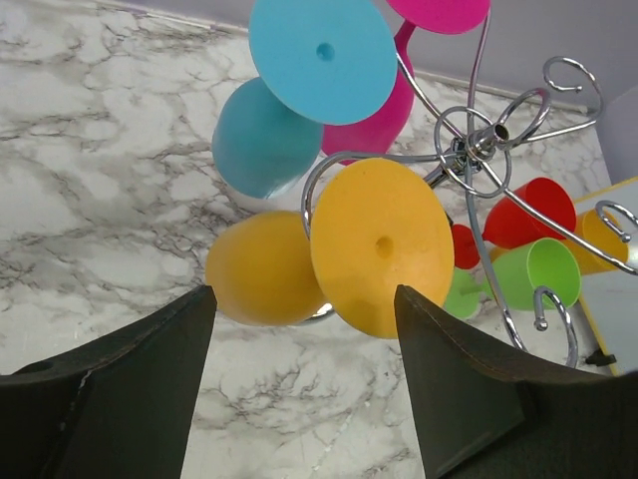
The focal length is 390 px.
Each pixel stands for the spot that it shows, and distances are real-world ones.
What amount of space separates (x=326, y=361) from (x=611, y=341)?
1.616 ft

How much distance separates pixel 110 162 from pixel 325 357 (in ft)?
1.158

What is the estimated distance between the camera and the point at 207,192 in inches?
19.47

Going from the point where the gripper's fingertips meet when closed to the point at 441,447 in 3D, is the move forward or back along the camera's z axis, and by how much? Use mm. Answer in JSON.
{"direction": "back", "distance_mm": 57}

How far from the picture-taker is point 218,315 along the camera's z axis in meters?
0.458

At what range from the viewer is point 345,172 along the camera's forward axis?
159 millimetres

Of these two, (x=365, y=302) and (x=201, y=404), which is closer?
(x=365, y=302)

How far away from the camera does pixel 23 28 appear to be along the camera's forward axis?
468mm

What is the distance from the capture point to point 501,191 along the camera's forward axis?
227 mm

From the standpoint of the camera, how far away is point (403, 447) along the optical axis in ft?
1.630

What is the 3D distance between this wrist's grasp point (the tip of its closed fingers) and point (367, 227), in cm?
3.8

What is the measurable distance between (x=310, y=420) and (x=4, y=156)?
0.455m

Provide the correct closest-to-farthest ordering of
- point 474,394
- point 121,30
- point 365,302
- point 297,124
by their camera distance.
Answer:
point 474,394 < point 365,302 < point 297,124 < point 121,30

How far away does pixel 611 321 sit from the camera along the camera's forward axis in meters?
0.634

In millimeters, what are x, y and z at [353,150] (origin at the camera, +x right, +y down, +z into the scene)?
(28, -85, 354)

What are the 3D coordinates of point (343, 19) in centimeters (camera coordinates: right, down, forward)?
(1.0, -11.1, 19.1)

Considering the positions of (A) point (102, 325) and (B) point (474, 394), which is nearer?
(B) point (474, 394)

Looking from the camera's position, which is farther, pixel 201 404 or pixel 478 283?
pixel 478 283

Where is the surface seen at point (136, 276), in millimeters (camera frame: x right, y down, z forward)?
(-210, 37, 438)

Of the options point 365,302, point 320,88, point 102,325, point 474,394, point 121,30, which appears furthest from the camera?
point 121,30

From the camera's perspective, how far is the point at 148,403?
90 mm

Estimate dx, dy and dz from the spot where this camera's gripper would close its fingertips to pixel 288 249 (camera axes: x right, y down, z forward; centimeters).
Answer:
(-1.3, -1.6, 8.1)

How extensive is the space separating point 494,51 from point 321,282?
70.2 cm

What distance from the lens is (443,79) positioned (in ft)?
2.351

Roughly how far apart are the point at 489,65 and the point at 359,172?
0.688 m

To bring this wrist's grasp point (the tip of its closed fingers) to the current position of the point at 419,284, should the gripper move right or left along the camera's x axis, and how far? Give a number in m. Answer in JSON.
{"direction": "right", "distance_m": 0.049}

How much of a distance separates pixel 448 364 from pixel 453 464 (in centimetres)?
2.1
